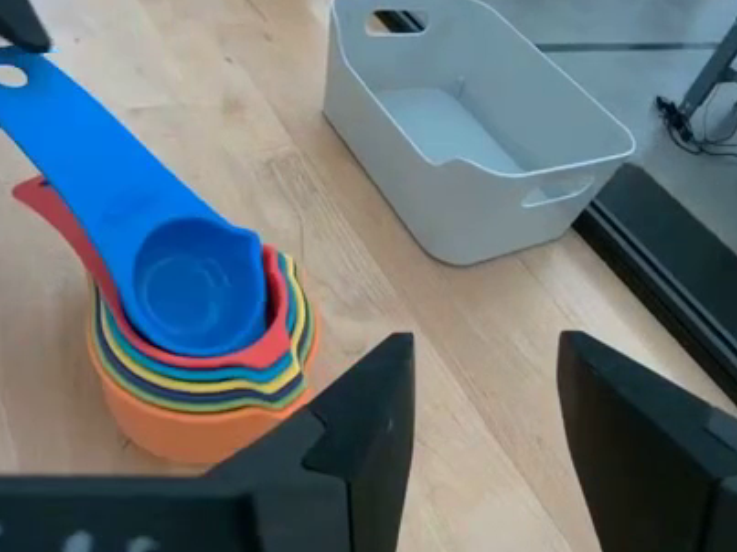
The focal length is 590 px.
1. Figure out whether the blue cup at <189, 278> lies left or right of the hand.
left
2. What advance is still needed to bring the fingertips level with the blue cup at <189, 278> in m?
0.101
